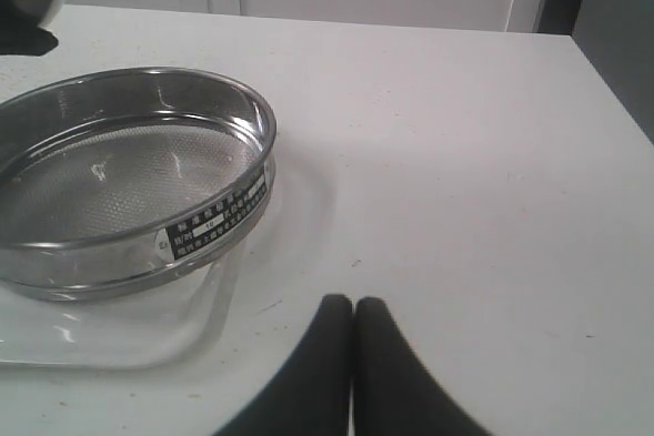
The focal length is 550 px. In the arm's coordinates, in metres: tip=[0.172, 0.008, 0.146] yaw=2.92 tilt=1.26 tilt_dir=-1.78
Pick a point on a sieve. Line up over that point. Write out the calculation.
Sieve: at (137, 171)
Going straight down, the gripper lands: below the picture
Gap right in the picture ≈ -0.159 m
Gap up in the picture ≈ 0.256 m
Picture right, in the arm's axes = (cos(yaw), sin(yaw)) = (cos(2.92), sin(2.92)) = (-0.976, 0.220)
Picture up, in the arm's axes = (-sin(yaw), cos(yaw)) = (-0.220, -0.976)
Move = gap right × picture right + gap up × picture up = -0.159 × (-0.976, 0.220) + 0.256 × (-0.220, -0.976) = (0.099, -0.285) m
New position = tip + move = (0.172, 0.008) + (0.099, -0.285) = (0.271, -0.277) m
Length of the move = √(0.099² + (-0.285)²) = 0.302 m
Lined up already (within 0.02 m)? 0.302 ≥ 0.02, so no
